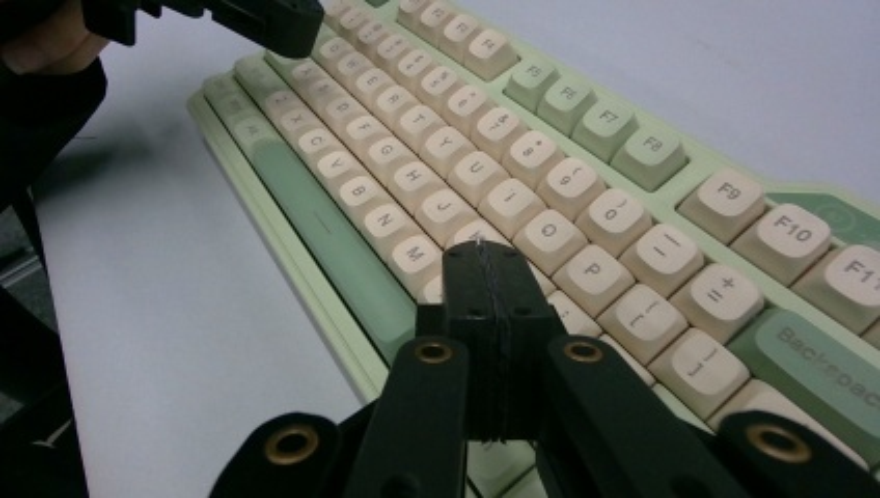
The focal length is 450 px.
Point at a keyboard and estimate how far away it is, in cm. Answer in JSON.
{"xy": [407, 144], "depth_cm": 18.7}
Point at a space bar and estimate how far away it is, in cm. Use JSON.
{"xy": [376, 299], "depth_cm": 14.7}
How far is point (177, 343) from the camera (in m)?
0.182
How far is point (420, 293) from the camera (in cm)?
14.4
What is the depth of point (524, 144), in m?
0.164
